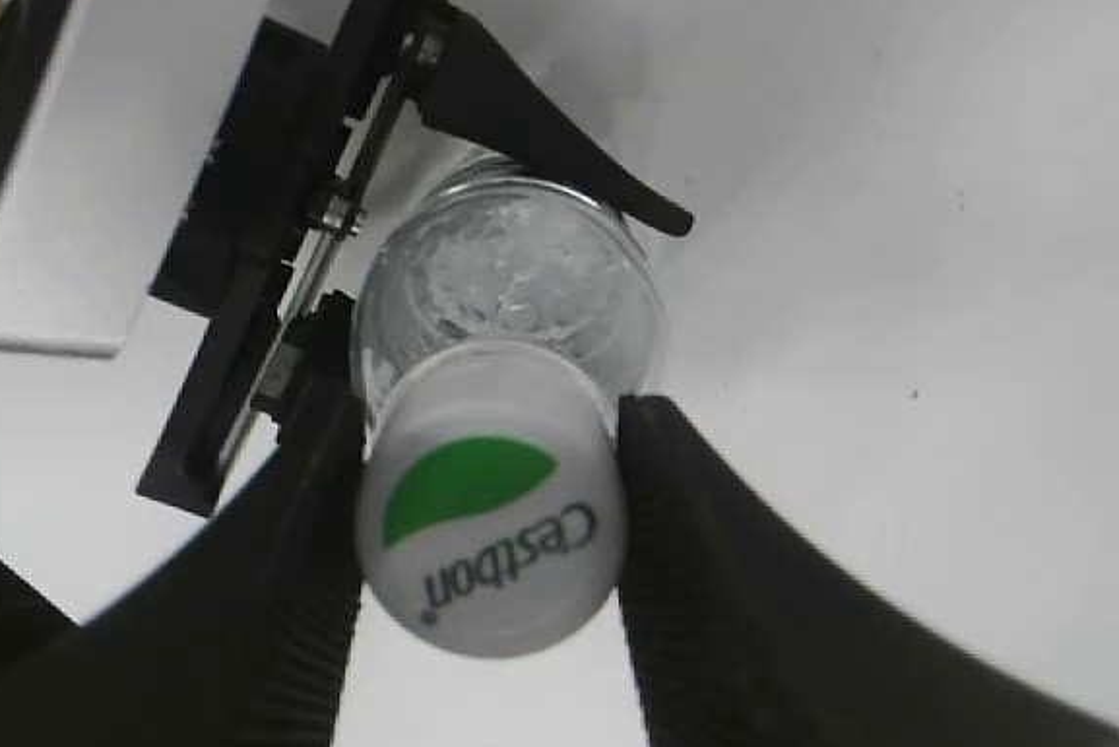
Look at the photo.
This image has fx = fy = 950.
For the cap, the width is 0.029 m.
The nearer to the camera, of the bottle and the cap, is the cap.
